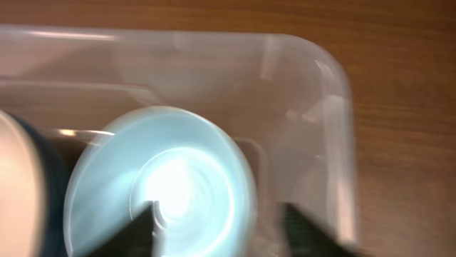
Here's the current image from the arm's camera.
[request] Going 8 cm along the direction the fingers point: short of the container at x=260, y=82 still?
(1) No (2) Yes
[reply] (2) Yes
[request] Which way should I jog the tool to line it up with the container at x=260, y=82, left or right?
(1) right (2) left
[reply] (1) right
